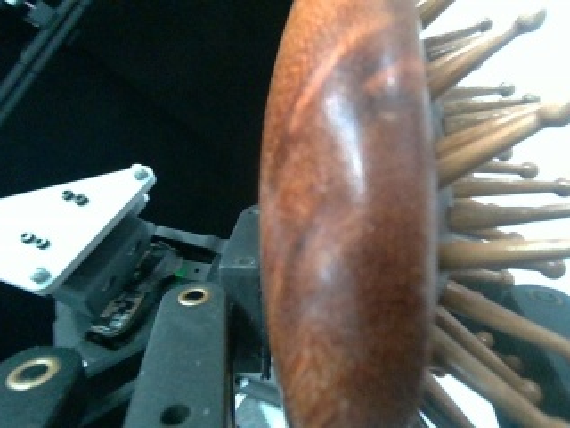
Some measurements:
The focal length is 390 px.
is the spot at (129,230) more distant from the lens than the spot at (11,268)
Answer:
Yes.
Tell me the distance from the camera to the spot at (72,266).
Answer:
167 millimetres.
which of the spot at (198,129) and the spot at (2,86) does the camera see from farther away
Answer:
The spot at (198,129).
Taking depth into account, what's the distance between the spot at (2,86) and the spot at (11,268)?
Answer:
1003 millimetres.
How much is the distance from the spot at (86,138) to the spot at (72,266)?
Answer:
1015 millimetres.
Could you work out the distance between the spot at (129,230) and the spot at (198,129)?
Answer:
1004 millimetres.
